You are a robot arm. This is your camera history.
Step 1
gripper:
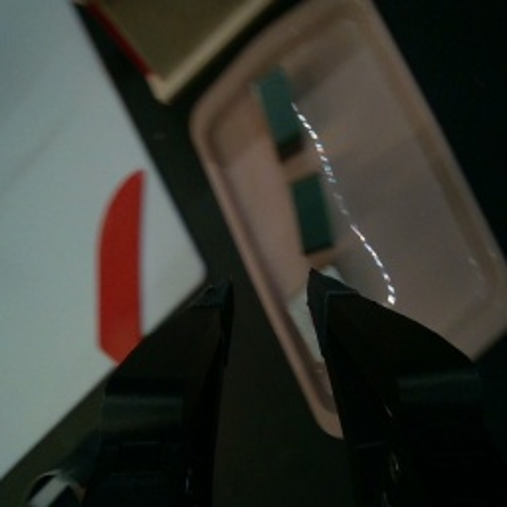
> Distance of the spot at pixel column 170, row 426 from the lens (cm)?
6.9
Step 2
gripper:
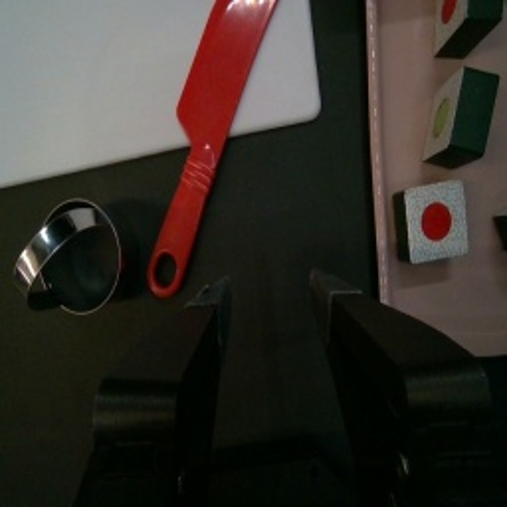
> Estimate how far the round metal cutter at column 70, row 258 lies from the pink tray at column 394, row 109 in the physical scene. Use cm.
24.5
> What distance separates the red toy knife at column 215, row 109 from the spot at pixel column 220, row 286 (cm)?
11.9
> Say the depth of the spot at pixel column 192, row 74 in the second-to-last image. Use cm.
24.0
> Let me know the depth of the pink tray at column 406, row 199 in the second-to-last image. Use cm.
21.5
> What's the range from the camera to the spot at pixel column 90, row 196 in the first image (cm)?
25.5
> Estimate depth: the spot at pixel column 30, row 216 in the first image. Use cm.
26.3
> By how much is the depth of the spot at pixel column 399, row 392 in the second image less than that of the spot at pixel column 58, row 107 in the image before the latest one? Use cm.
18.7
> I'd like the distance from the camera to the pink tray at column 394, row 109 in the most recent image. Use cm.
21.4
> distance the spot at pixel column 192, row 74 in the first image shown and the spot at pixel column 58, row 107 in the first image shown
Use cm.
12.1
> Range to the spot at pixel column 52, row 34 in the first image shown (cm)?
26.1
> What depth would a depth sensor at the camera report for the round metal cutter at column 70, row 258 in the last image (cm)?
22.4
